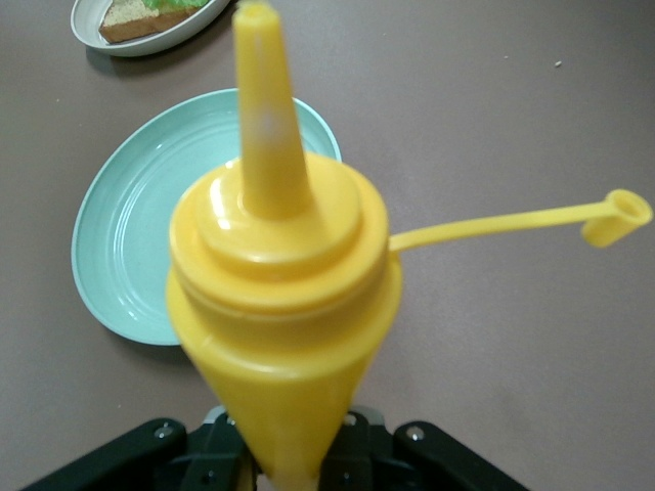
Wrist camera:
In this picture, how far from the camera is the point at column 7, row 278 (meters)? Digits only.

0.315

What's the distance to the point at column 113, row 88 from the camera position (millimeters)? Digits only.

391

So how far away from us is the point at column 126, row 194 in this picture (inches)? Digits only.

12.0

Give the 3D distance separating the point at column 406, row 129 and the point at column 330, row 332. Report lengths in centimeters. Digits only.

24.0

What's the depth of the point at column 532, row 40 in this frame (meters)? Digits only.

0.292

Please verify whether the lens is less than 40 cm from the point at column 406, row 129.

yep

